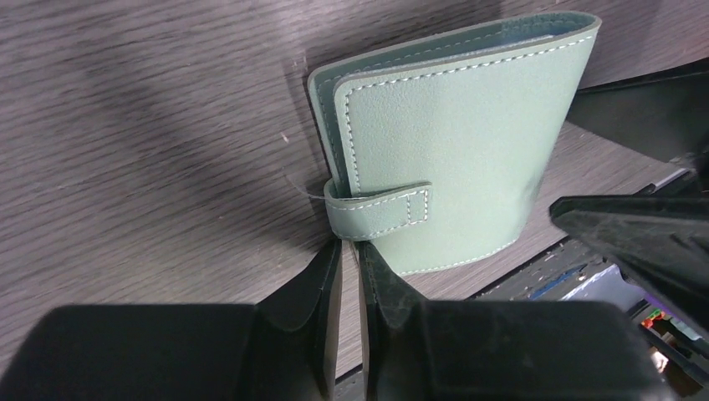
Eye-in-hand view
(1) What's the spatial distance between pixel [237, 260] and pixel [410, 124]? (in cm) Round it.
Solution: about 8 cm
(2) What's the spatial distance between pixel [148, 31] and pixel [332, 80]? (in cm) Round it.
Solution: about 4 cm
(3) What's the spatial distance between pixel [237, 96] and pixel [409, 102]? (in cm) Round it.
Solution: about 5 cm
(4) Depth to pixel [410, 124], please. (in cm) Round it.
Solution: about 10 cm
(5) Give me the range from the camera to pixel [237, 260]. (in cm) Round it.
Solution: about 13 cm
